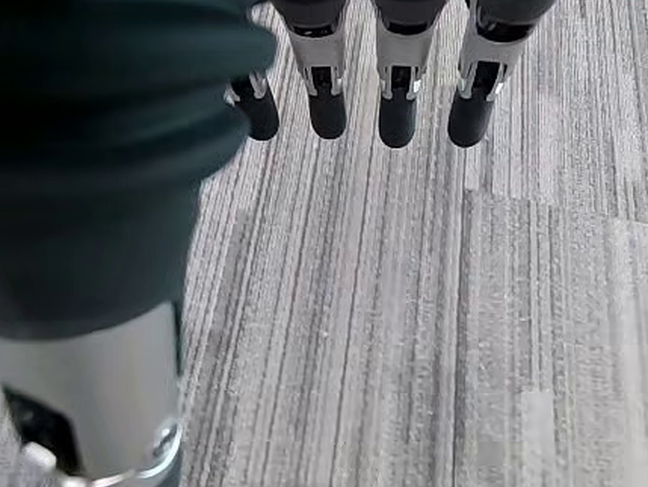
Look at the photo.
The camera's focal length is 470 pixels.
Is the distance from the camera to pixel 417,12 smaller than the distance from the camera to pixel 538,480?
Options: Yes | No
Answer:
Yes
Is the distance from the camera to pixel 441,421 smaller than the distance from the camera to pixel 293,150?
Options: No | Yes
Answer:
Yes
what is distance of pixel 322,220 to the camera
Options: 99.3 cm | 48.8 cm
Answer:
48.8 cm
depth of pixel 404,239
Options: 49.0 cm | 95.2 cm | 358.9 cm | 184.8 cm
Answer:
49.0 cm
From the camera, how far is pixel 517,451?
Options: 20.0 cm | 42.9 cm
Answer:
42.9 cm
